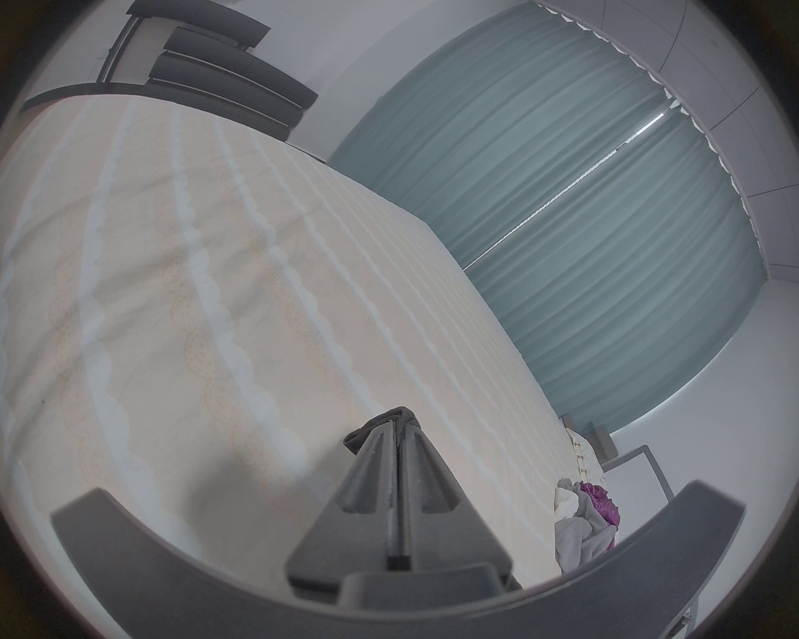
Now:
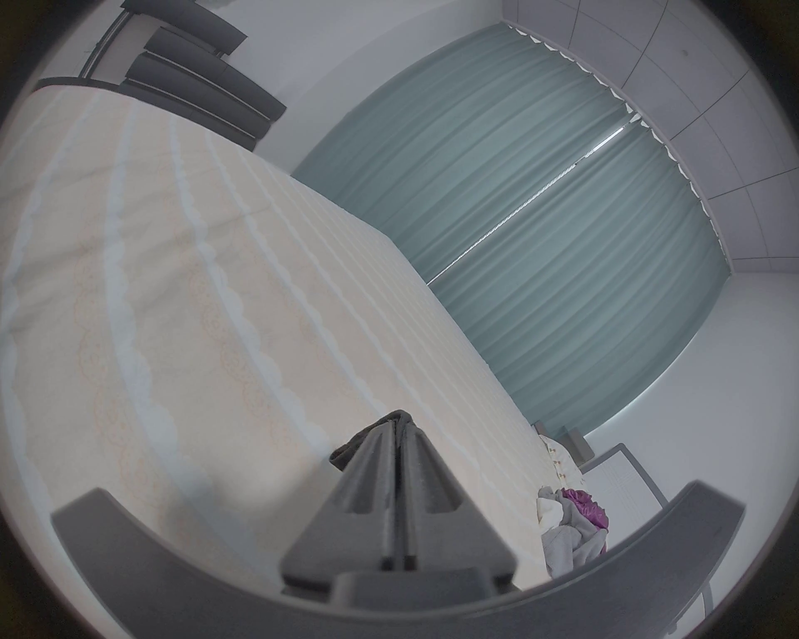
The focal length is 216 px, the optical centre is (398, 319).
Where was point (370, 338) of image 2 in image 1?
[417, 328]
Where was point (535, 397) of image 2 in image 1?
[567, 390]
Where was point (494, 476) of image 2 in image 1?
[519, 460]
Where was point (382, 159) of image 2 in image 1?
[418, 142]
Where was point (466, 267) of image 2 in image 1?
[504, 253]
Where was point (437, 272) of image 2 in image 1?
[475, 257]
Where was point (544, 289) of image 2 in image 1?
[583, 279]
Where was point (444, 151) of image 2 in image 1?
[481, 133]
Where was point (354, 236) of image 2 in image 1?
[396, 225]
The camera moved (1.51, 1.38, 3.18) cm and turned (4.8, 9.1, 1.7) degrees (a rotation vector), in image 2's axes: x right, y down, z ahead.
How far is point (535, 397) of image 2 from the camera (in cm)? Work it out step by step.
Match in image 1: (567, 390)
Lens distortion: too large to triangulate
Depth ≈ 132.6 cm
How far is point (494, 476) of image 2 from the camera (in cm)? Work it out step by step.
Match in image 1: (519, 460)
Lens distortion: too large to triangulate
Depth ≈ 28.7 cm
